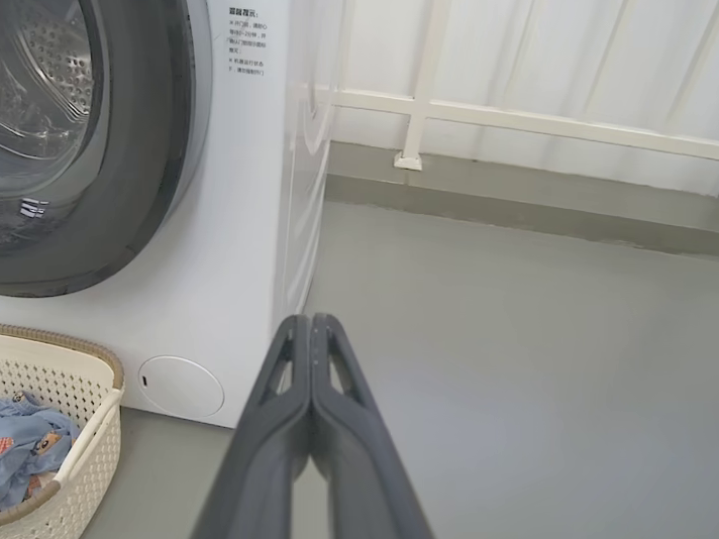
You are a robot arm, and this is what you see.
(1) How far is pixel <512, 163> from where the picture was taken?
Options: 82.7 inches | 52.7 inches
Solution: 52.7 inches
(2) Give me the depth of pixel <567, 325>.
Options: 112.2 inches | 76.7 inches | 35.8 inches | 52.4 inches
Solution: 35.8 inches
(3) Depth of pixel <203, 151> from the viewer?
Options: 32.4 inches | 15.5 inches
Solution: 15.5 inches
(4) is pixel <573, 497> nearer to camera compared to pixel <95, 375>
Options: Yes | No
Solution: No
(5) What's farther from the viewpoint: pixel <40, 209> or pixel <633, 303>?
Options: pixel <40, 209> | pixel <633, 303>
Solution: pixel <633, 303>
